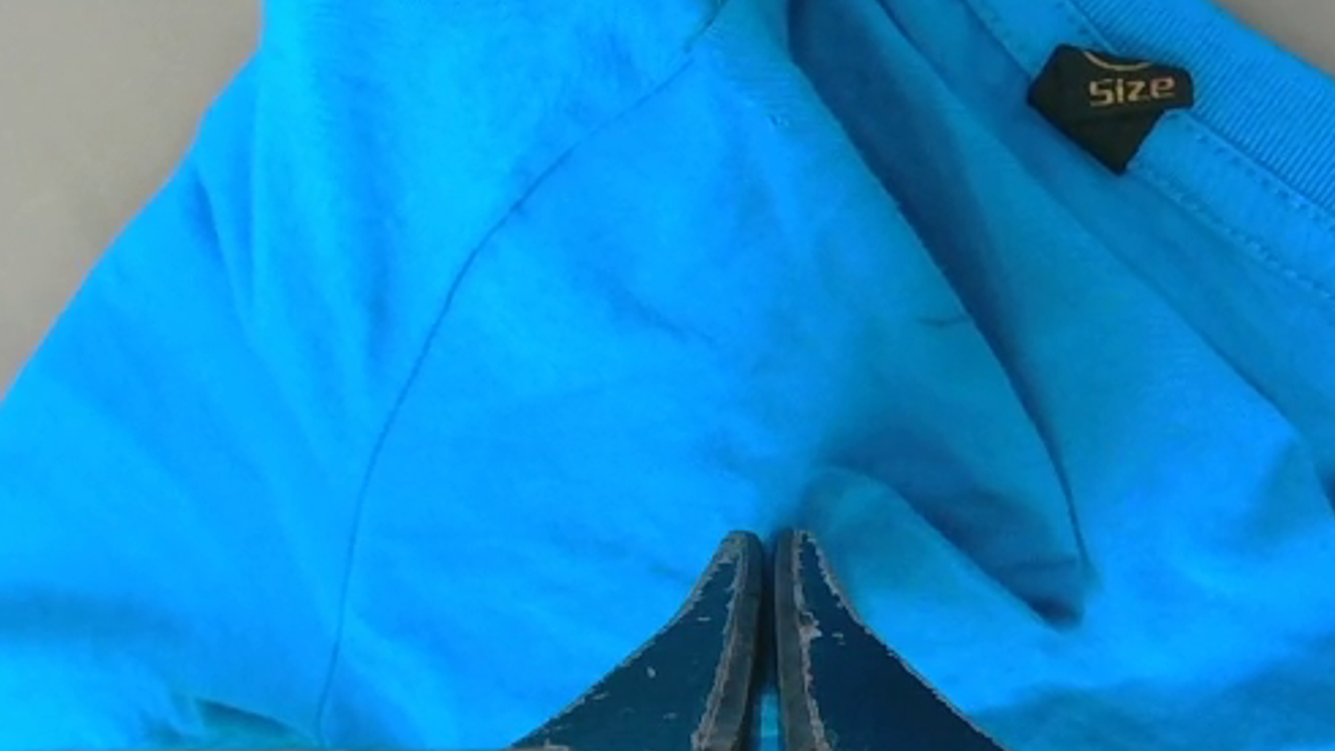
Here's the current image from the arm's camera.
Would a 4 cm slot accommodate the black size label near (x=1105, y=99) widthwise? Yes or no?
Yes
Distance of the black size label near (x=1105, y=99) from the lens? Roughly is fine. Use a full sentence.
In camera coordinates, the black size label near (x=1105, y=99) has a depth of 14 cm.
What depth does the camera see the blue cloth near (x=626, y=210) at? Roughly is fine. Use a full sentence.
The camera is separated from the blue cloth near (x=626, y=210) by 16 cm.
